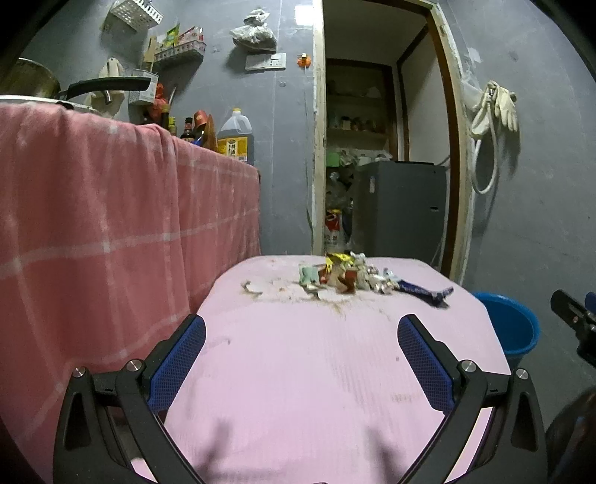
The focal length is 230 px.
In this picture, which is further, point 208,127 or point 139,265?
point 208,127

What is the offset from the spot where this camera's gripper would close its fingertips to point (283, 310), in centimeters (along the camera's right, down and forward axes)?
(-2.1, 4.3, 16.2)

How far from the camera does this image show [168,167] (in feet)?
0.774

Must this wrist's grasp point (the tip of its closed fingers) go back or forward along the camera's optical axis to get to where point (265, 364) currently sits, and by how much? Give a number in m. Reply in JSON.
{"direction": "forward", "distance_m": 0.070}

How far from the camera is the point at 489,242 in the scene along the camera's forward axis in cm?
81.0

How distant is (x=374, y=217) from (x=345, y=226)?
59.0 centimetres

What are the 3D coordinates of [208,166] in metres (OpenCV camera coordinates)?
(-0.162, -0.150, 0.364)

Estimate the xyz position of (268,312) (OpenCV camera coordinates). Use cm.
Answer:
(-4.0, 8.0, 28.6)

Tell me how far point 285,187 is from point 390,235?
73.1cm

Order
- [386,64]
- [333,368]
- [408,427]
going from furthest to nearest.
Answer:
[386,64] > [333,368] > [408,427]

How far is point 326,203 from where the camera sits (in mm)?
1878

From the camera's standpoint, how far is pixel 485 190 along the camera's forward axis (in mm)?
731

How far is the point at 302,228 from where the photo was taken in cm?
90.1

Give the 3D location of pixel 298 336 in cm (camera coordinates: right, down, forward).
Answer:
(0.0, 9.6, 24.3)

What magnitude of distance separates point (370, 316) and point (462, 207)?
3.153 feet

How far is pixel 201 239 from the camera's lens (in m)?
0.370

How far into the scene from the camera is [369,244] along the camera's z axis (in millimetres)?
1373

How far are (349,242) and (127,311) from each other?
5.784 ft

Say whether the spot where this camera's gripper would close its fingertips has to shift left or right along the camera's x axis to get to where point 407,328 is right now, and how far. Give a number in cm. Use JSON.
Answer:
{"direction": "right", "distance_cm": 5.3}

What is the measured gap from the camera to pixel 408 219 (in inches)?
48.80

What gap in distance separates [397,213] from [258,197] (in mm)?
845

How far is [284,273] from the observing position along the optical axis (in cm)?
43.5

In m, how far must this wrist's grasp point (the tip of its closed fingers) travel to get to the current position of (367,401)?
0.111

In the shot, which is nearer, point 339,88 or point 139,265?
point 139,265

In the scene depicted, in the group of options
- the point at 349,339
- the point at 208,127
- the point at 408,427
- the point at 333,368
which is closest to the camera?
the point at 408,427

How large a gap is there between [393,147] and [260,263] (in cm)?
199.9

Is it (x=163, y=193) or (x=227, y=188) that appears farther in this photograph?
(x=227, y=188)
